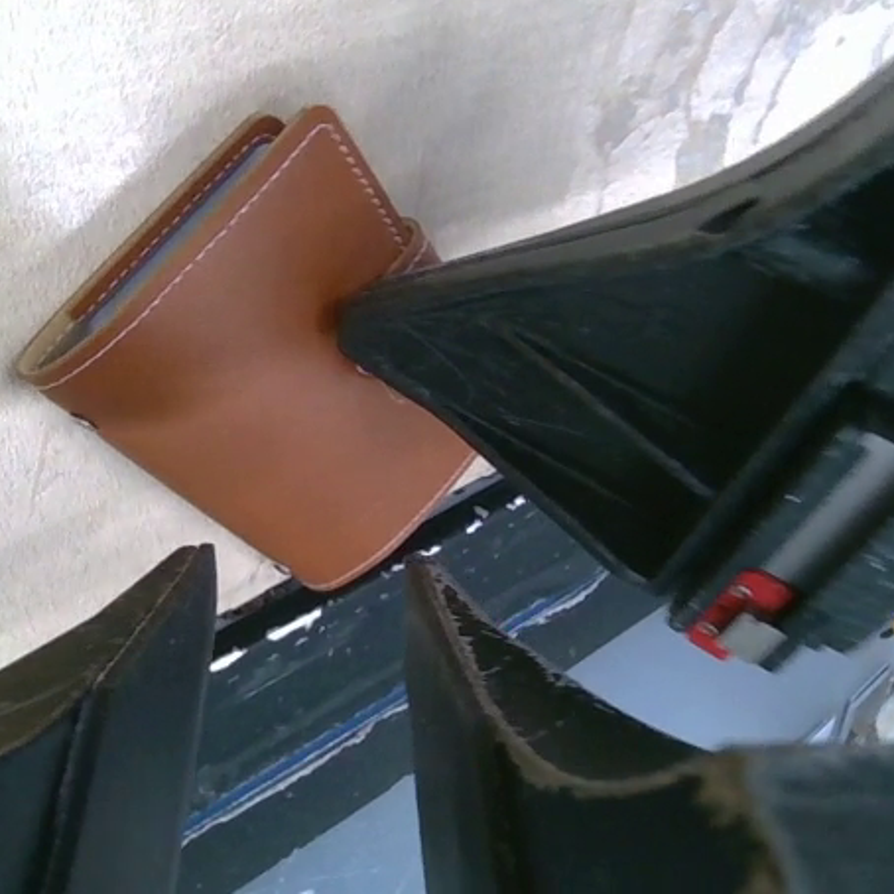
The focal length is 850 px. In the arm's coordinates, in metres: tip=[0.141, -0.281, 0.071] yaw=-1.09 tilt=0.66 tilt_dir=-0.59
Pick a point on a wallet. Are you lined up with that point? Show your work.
Wallet: at (184, 353)
Where the gripper would land if lowered straight down: (192, 450)
Offset right in the image ≈ 0.000 m
Offset up in the image ≈ 0.024 m
Image right, in the arm's axes = (cos(yaw), sin(yaw)) = (cos(-1.09), sin(-1.09)) = (0.462, -0.887)
Image up, in the arm's axes = (-sin(yaw), cos(yaw)) = (0.887, 0.462)
Move = offset right × image right + offset up × image up = 0.000 × (0.462, -0.887) + 0.024 × (0.887, 0.462) = (0.021, 0.011) m
Target = tip + move = (0.141, -0.281) + (0.021, 0.011) = (0.162, -0.270) m
Distance to move = √(0.021² + 0.011²) = 0.024 m
Lined up (within 0.02 m)? 0.024 ≥ 0.02, so no
